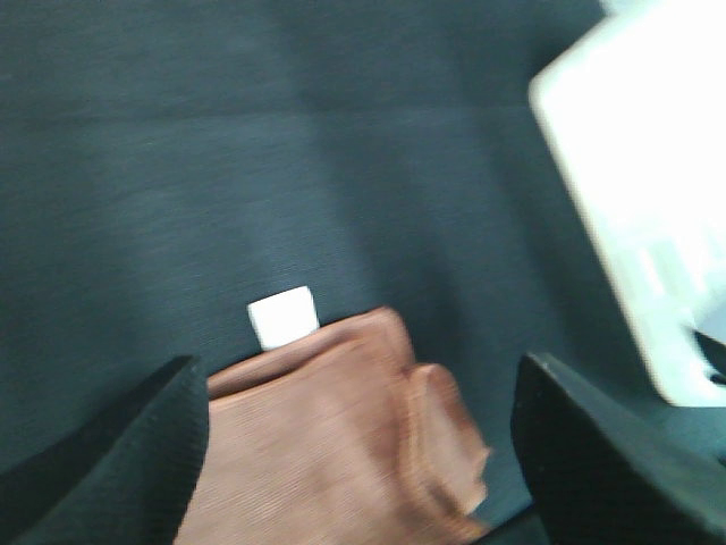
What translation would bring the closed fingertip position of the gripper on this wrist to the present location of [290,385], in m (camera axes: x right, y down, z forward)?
(-0.037, 0.042, 0.179)

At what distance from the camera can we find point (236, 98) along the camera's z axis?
1.106ft

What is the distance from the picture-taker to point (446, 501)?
33.2 centimetres

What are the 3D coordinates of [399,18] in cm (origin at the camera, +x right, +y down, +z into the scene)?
(3.1, -18.1, 44.5)

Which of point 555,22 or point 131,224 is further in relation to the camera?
point 555,22

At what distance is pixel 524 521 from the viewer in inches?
14.19

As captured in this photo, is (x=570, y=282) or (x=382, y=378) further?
(x=570, y=282)

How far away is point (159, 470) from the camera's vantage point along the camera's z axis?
0.094 meters

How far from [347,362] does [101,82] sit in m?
0.201

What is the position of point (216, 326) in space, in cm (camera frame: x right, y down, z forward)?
(-7.4, 4.0, 28.8)

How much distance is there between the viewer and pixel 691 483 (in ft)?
0.236

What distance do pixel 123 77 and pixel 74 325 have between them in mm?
135

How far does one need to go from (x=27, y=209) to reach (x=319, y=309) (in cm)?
15.3

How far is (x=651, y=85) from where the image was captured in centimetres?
43.3

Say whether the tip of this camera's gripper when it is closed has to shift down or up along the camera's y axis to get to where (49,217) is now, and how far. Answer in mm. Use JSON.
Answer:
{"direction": "up", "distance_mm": 46}

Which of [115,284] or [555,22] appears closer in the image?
[115,284]

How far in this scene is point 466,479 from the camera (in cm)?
34.6

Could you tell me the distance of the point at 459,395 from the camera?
362 millimetres

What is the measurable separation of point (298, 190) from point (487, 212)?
0.163 metres

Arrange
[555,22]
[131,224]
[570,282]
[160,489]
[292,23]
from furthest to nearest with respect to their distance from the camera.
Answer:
[555,22], [570,282], [292,23], [131,224], [160,489]

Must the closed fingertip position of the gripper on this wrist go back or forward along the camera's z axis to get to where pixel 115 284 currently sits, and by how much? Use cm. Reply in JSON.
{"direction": "forward", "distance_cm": 14.7}

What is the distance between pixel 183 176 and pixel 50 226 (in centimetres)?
7.0

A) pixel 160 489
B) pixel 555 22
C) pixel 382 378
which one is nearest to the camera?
pixel 160 489

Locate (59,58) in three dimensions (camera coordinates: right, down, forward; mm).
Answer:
(-153, -96, 286)

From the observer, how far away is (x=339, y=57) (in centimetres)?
39.5

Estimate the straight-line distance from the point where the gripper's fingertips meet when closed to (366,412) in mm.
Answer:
210

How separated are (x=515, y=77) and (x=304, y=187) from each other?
26.7 cm
